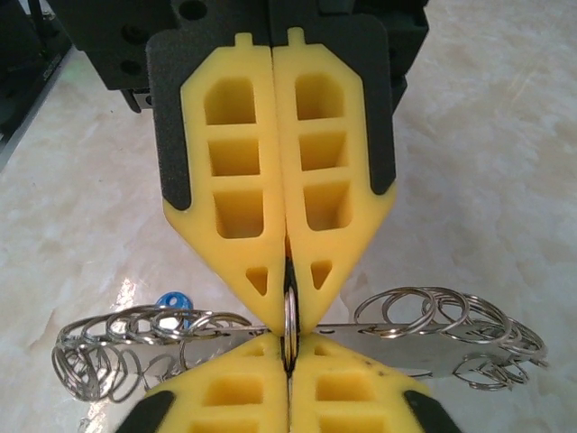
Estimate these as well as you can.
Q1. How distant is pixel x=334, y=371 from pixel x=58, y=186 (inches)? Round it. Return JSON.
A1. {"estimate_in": 11}

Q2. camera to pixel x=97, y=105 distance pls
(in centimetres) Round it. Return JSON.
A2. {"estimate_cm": 33}

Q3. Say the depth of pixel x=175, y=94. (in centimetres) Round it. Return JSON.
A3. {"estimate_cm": 7}

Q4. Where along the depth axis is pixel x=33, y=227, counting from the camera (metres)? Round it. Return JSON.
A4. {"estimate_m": 0.25}

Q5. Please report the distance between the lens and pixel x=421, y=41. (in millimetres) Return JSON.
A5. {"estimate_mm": 110}

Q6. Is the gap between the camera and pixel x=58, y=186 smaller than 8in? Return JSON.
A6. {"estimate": false}

